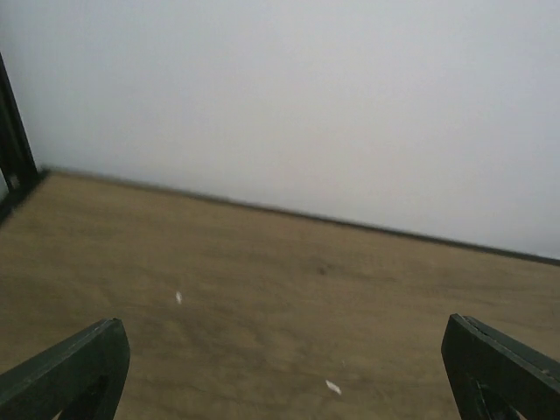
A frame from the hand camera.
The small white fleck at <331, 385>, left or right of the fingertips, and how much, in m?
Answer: 0.045 m to the right
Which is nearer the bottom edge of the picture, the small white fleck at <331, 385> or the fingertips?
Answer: the small white fleck at <331, 385>
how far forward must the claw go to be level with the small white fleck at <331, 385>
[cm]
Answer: around 15.8 cm
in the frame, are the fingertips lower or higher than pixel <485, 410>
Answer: higher
